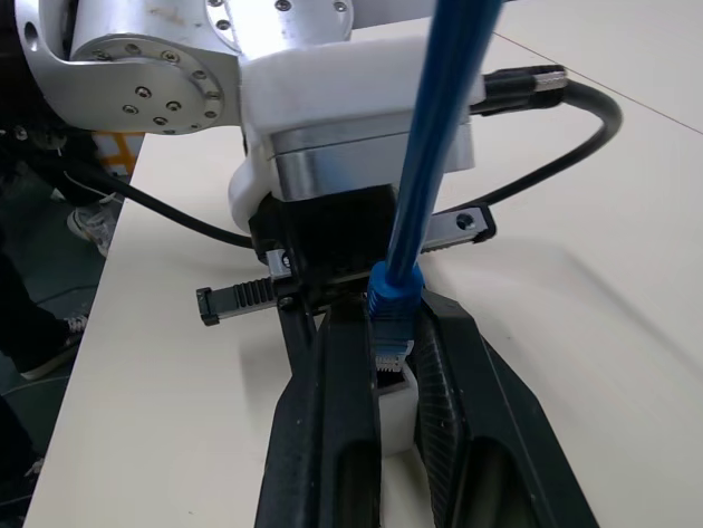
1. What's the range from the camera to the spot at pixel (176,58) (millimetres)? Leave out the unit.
150
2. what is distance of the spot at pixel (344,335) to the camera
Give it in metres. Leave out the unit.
0.073
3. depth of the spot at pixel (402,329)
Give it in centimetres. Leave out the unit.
9.0
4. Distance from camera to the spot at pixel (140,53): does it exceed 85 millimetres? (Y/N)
Y
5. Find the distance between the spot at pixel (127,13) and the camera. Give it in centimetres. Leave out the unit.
14.3
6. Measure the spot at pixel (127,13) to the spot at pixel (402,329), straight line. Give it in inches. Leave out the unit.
5.4
